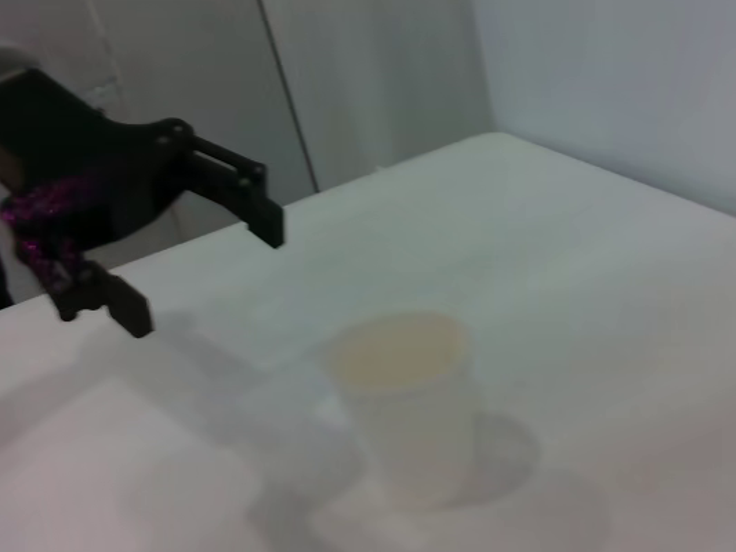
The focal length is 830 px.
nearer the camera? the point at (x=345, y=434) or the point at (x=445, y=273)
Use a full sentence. Of the two, the point at (x=345, y=434) and the point at (x=445, y=273), the one nearest the camera is the point at (x=345, y=434).
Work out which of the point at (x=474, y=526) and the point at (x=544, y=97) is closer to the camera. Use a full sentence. The nearer to the camera, of the point at (x=474, y=526) and the point at (x=544, y=97), is the point at (x=474, y=526).
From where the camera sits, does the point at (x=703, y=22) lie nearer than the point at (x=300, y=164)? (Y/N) Y.
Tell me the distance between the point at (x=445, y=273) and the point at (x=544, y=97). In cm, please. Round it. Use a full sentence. The estimated distance from the point at (x=544, y=97) to the point at (x=445, y=273) is 25 centimetres.
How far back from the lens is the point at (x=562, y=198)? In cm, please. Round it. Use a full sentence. The point at (x=562, y=198) has a depth from the camera of 72 centimetres.
